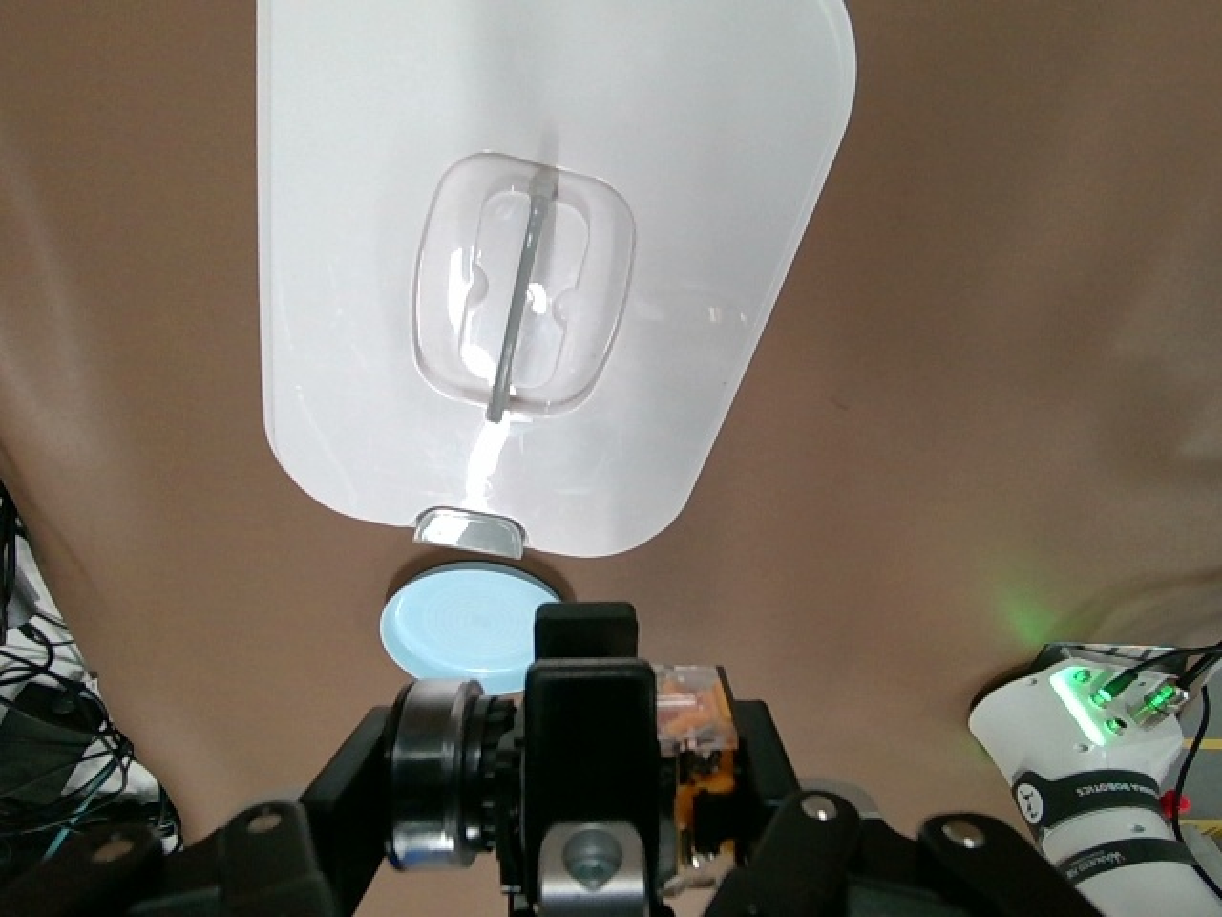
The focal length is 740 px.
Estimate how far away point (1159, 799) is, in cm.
67.8
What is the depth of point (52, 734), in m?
0.799
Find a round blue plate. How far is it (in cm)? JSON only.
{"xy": [461, 619], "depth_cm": 69.7}
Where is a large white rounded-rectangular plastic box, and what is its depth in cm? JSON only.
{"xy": [575, 115], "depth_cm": 29.8}
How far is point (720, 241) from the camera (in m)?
0.333
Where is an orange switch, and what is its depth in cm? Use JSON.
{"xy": [682, 734], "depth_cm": 13.5}
